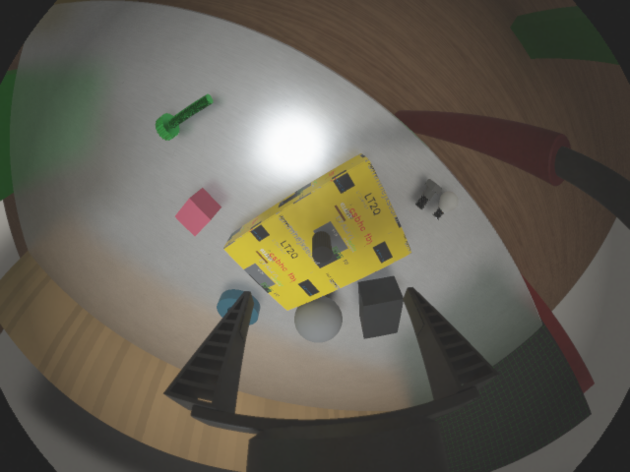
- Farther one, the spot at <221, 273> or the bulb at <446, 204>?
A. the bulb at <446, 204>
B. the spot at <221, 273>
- B
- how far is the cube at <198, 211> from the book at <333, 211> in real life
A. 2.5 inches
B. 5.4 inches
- B
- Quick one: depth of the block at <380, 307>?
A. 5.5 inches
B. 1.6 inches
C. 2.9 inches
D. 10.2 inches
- D
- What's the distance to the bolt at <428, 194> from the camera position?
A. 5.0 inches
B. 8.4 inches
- B
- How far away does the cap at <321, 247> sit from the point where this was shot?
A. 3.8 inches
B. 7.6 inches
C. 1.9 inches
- B
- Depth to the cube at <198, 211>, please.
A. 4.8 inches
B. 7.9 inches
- B
